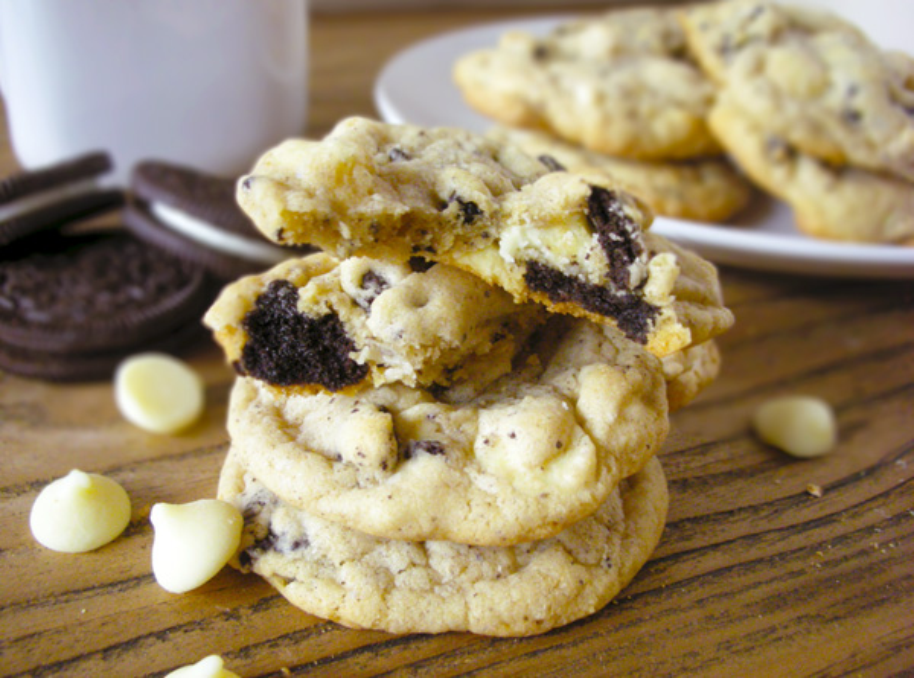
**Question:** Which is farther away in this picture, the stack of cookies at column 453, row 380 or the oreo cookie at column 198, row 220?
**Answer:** The oreo cookie sits farther back.

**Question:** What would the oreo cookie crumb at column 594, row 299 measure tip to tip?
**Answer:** I make the oreo cookie crumb at column 594, row 299 about 19 millimeters.

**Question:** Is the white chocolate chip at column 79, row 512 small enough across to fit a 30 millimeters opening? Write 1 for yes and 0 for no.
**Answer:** 1

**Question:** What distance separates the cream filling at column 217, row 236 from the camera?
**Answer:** I'd estimate 256 millimeters.

